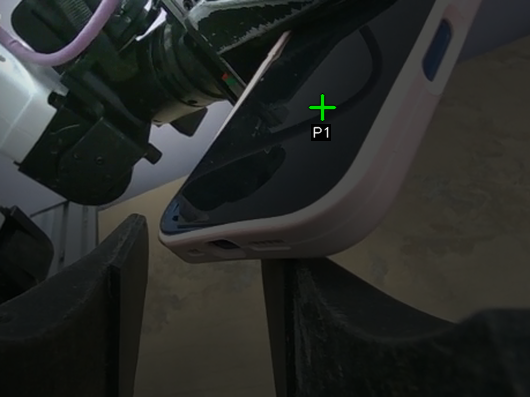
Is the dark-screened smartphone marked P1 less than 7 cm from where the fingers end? Yes
